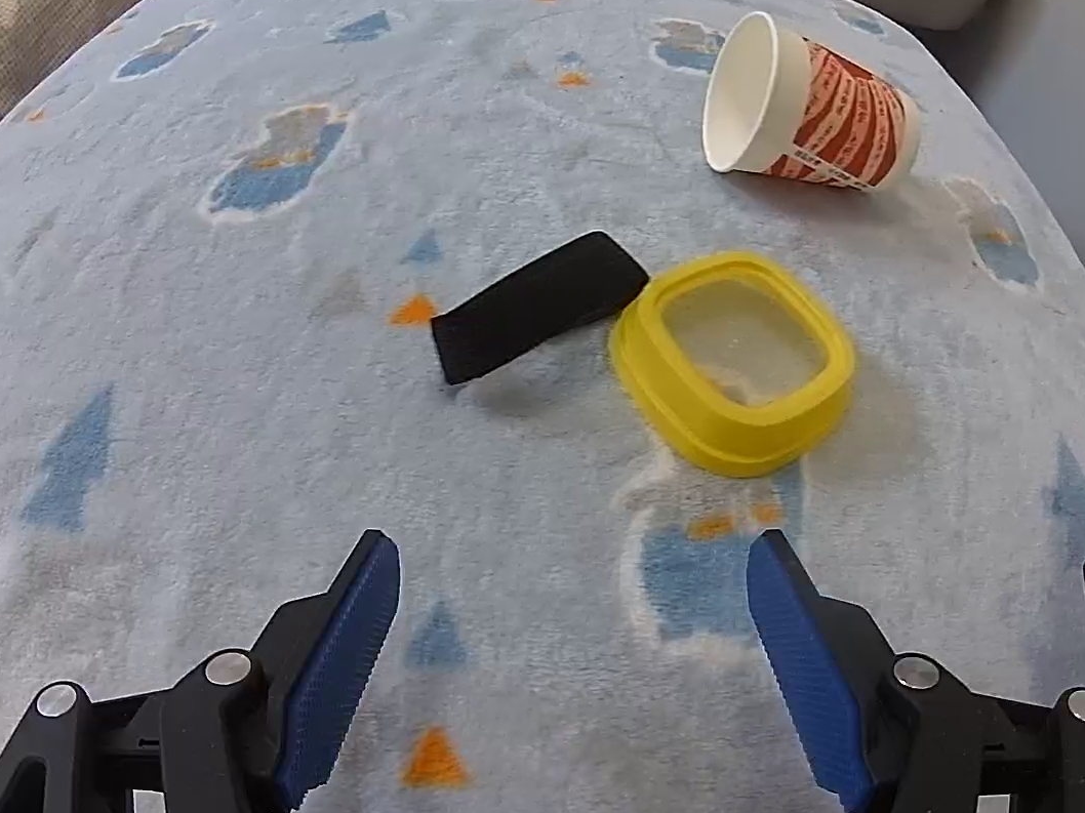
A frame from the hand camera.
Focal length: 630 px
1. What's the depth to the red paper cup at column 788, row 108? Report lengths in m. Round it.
0.21 m
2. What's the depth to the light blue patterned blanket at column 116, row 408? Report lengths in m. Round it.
0.16 m
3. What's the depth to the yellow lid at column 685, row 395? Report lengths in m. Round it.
0.17 m
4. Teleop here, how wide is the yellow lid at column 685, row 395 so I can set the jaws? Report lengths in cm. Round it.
7 cm
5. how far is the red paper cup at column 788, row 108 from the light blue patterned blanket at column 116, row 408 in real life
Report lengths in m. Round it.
0.25 m
